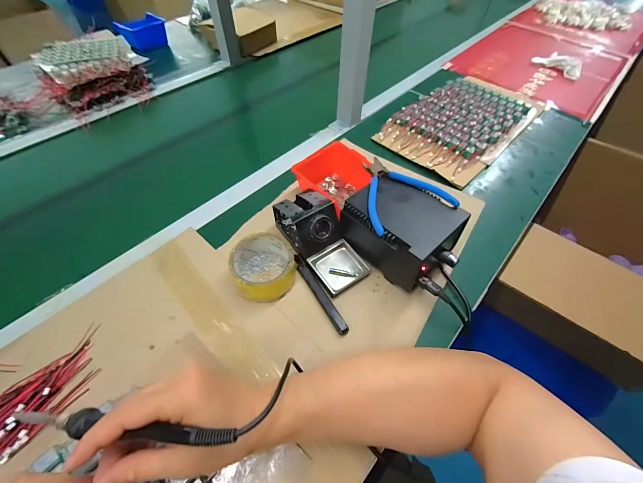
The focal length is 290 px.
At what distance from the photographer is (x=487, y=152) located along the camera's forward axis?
1.979 feet

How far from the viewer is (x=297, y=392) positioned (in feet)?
0.89

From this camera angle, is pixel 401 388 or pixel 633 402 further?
pixel 633 402

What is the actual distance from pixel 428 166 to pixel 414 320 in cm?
31.6

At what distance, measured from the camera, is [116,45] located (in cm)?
75.7

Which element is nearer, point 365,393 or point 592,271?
point 365,393

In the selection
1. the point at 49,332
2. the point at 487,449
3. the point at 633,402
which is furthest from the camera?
the point at 633,402

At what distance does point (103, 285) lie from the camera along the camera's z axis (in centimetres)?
41.1

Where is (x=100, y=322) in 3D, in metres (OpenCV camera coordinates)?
(-0.289, 0.106, 0.378)

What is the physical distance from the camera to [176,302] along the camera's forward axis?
1.312ft

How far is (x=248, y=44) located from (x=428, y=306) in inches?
34.11

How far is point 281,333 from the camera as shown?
0.38 meters

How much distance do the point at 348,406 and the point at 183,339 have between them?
226 millimetres

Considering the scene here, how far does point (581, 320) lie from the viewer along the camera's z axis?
649 millimetres

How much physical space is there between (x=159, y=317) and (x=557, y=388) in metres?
0.96

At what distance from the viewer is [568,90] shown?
32.18 inches

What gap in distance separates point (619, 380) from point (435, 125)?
72.4 centimetres

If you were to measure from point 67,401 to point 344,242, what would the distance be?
388 mm

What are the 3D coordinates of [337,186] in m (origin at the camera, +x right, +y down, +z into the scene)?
(0.029, -0.100, 0.531)

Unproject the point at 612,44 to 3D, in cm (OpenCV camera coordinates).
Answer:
(100.8, -68.1, 100.0)

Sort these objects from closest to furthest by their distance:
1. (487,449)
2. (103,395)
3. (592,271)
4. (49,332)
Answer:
(487,449)
(103,395)
(49,332)
(592,271)

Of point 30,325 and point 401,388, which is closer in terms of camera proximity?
point 401,388

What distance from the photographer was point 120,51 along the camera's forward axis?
2.465 ft
